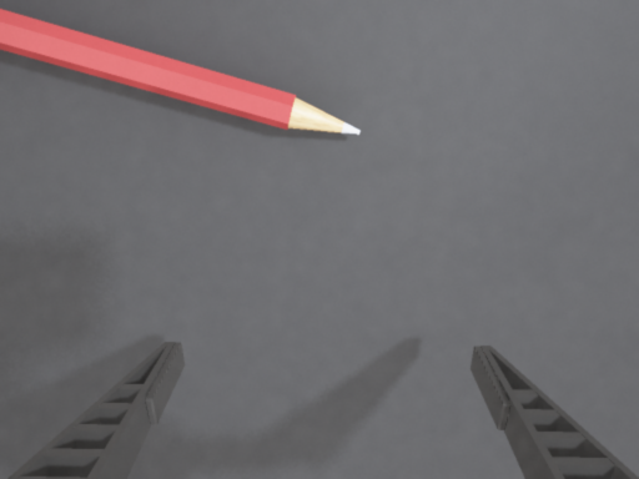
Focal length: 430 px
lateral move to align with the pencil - Left: 2 in.
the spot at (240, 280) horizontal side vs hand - Left.
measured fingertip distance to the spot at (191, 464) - 4 in.
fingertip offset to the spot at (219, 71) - Left: 1 in, up: 4 in and forward: 1 in.
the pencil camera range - 5 in.
